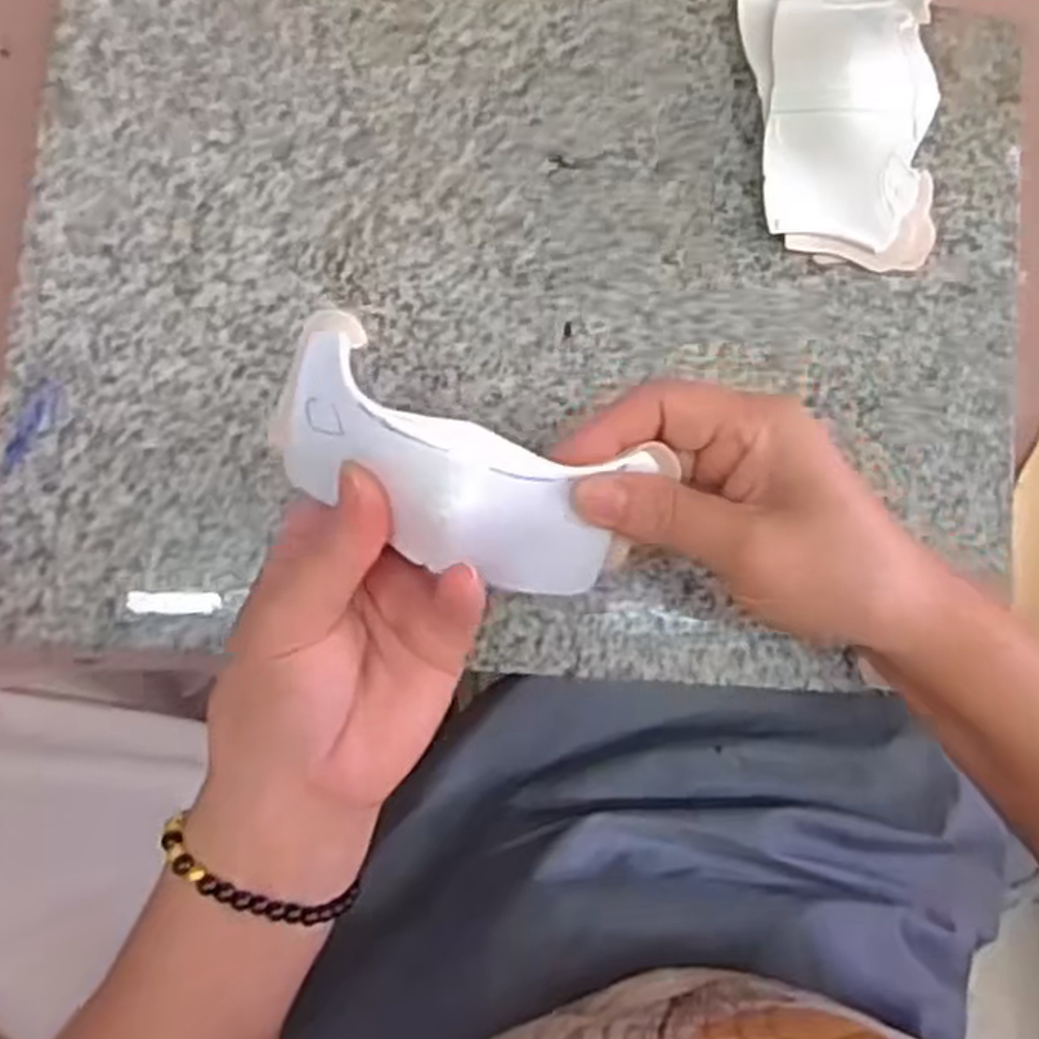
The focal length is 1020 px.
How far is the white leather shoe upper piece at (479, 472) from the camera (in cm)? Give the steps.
Opposite edges: (281, 397), (626, 546)
Real size: about 11.4 cm
Size in pixels = sqrt((626 - 281)^2 + (546 - 397)^2) = 376 px
Depth = focal length * real size / size in pixels = 1020 * 11.4 / 376 = 30.9 cm
